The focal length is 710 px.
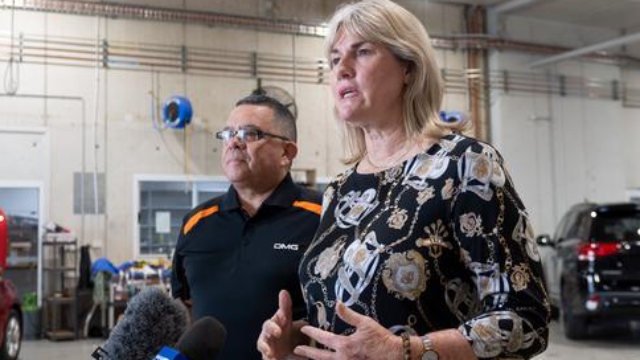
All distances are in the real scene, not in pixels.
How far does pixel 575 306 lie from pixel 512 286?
24.9 feet

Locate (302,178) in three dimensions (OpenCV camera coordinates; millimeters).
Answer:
(-286, -30, 11451)

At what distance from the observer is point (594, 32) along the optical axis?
14.4 m

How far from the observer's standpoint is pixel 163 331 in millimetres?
1215

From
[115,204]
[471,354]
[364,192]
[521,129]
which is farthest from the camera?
[521,129]

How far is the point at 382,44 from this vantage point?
153 centimetres

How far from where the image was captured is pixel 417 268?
1.31 metres

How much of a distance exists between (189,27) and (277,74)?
1.56 meters

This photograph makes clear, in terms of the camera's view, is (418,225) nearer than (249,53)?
Yes

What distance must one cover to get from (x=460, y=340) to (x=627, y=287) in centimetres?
734

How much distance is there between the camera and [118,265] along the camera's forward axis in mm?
10534

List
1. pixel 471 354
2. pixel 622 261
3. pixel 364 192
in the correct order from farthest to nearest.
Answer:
pixel 622 261
pixel 364 192
pixel 471 354

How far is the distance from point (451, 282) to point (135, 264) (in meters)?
9.16

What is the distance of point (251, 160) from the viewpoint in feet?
7.99

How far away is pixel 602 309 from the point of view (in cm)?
774

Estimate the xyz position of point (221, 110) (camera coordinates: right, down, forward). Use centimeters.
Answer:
(-156, -110, 1135)

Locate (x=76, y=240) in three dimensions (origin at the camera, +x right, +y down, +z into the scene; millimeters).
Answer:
(-3453, 855, 10140)

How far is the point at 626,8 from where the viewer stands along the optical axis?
523 inches

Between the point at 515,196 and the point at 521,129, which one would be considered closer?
the point at 515,196

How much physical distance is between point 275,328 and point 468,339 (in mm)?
485

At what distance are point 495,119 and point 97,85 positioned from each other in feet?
22.9

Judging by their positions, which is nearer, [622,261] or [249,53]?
[622,261]

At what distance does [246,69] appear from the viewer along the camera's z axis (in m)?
11.5
